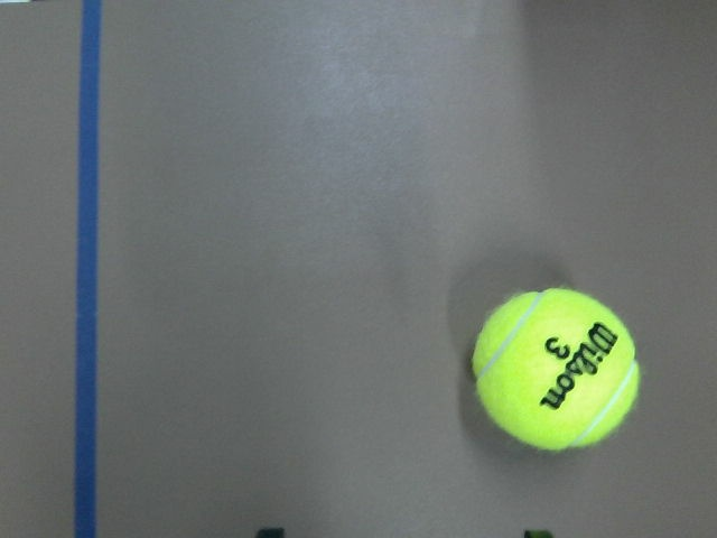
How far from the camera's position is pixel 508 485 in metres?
0.265

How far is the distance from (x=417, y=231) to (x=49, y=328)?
19.7 centimetres

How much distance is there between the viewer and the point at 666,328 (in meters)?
0.278

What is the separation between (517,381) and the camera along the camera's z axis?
0.741 feet

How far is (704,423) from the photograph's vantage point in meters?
0.274

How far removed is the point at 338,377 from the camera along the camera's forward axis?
0.268 m

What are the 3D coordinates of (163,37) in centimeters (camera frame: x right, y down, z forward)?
(-10.8, -12.7, 28.6)

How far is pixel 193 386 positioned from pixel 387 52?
20.9 centimetres

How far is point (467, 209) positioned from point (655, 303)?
0.114 metres

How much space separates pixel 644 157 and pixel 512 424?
17.1 centimetres

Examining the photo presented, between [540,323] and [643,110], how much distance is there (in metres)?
0.157

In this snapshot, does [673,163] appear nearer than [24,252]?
No

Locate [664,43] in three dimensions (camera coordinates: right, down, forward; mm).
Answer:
(178, -130, 300)

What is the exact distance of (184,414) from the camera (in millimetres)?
262

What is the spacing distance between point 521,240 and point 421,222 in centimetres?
5.5

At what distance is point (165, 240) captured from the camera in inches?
10.70

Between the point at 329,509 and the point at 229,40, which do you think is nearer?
the point at 329,509

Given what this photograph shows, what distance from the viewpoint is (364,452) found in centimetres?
26.4

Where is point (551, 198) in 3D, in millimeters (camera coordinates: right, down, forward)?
(106, -38, 284)

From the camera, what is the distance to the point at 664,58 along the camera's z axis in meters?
0.298
